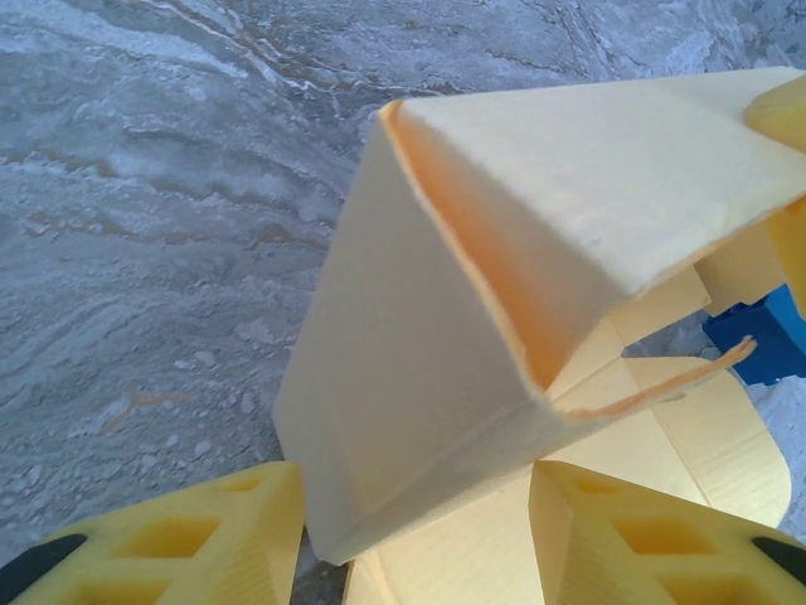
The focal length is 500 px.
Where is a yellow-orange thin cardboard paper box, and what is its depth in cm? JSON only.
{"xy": [508, 217], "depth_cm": 5.3}
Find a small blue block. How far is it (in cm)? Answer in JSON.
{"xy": [773, 322], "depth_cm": 22.1}
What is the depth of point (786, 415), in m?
0.257
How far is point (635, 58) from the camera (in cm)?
33.6
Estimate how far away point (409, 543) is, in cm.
14.1
